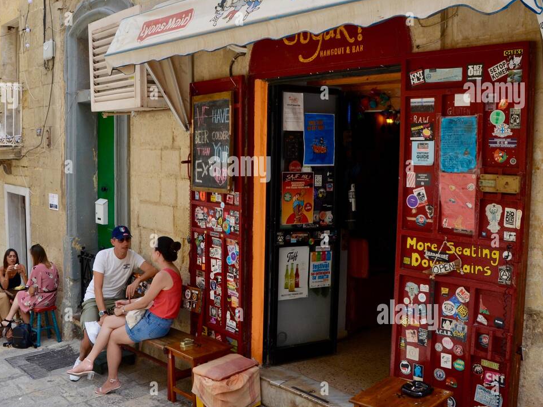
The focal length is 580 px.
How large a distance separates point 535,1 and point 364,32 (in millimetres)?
1822

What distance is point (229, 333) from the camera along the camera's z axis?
5.75 m

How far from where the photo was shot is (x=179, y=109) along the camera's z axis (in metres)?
6.13

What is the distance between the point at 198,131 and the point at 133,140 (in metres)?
1.58

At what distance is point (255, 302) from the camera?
18.2ft

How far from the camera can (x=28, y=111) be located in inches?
374

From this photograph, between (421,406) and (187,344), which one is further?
(187,344)

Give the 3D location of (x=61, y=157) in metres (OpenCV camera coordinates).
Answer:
(-3.11, -0.68, 8.43)

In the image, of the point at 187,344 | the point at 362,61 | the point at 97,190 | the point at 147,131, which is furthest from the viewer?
the point at 97,190

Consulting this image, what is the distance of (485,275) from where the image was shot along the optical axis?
12.4 feet

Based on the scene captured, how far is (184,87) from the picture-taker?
6.12 metres

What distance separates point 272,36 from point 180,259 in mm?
3262

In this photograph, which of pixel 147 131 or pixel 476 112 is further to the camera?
pixel 147 131

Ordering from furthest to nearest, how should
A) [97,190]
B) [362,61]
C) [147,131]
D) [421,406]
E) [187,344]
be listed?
[97,190] > [147,131] > [187,344] > [362,61] > [421,406]

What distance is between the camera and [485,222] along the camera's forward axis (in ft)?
12.4

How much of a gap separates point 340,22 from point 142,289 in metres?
4.32

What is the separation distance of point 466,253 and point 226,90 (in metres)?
2.85

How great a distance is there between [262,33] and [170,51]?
1.02 m

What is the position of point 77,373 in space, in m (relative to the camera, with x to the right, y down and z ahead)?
(-2.06, 1.80, 6.07)

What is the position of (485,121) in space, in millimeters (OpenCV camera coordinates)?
(1348, -519, 3732)

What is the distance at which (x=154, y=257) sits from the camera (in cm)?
608

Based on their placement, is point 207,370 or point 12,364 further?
point 12,364

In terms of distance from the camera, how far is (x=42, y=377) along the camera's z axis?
6548 mm
